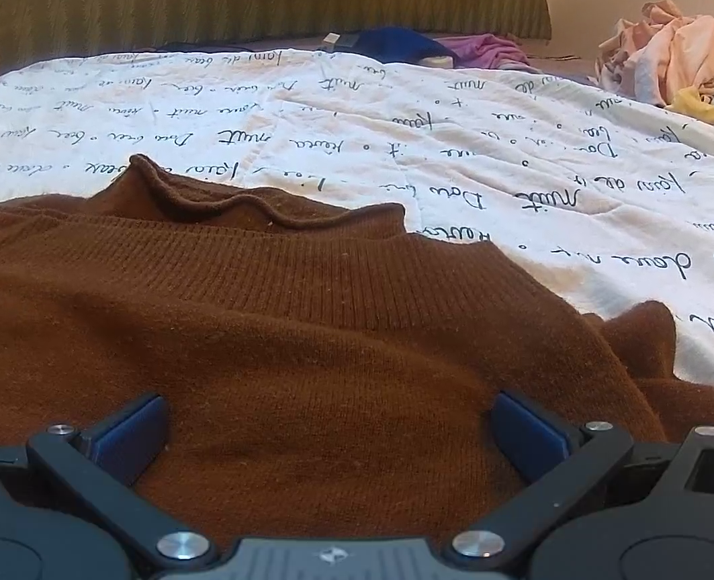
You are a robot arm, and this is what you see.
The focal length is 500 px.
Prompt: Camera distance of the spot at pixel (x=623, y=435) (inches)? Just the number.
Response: 3.3

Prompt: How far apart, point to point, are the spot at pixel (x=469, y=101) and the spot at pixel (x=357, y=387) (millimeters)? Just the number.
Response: 403

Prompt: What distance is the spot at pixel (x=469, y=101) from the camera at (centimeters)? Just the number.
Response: 47.4

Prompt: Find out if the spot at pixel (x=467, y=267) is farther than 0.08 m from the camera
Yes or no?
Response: yes

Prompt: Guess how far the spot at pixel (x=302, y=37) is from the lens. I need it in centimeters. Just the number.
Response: 121.1

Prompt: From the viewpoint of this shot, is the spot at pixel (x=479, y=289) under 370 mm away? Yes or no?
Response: yes

